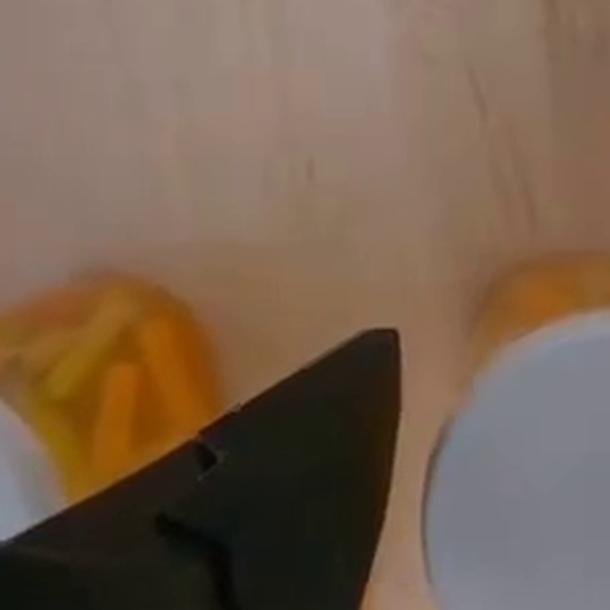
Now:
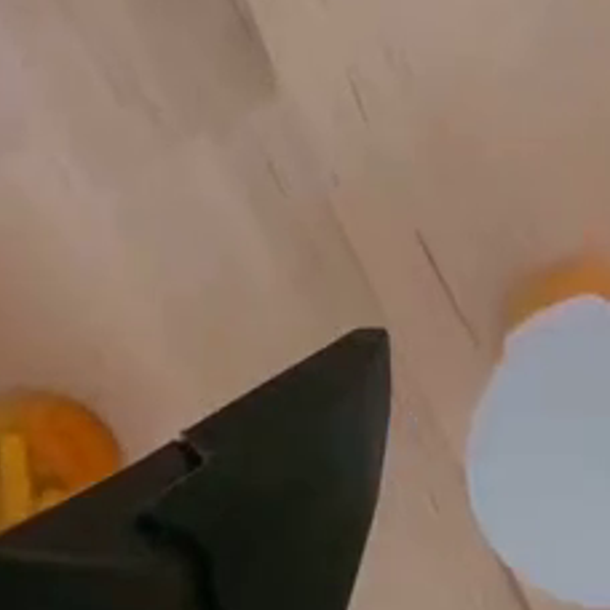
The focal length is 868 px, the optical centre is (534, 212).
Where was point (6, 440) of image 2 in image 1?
hidden
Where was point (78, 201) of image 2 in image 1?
[419, 296]
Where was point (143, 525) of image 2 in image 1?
on the gripper
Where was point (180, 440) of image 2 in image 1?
on the gripper
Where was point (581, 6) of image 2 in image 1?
out of view
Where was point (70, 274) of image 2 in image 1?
hidden
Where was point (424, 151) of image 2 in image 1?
out of view
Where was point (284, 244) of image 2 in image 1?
out of view
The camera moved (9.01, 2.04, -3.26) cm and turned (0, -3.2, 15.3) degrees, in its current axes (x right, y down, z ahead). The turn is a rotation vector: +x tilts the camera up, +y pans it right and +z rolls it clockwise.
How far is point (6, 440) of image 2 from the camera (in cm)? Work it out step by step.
In image 1: hidden, so can't triangulate
Depth by eye ≈ 17.7 cm
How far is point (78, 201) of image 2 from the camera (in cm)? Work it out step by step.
In image 1: (419, 296)
Lens distortion: small
Without the rotation = (419, 296) rotated by (0, 3.2, -15.3) degrees = (493, 316)
Parallax in x = 493 - 78 = 415 px
Pixels from centre = 493 - 534 = -41 px
Depth = (focal length · move right - pixels from centre · move ahead) / parallax = (868 · 9.01 - (-41) · (-3.26)) / 415 = (7820.68 - 133.66) / 415 = 7687.02 / 415 = 18.5 cm
